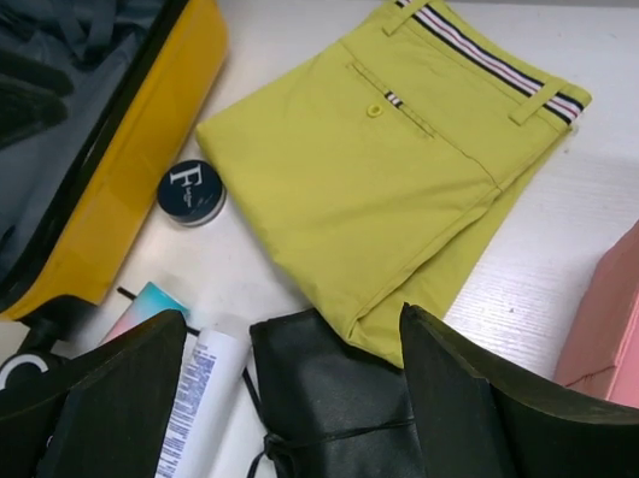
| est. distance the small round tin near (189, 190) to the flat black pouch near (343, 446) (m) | 0.270 |
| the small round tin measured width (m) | 0.067 |
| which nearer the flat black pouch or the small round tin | flat black pouch |
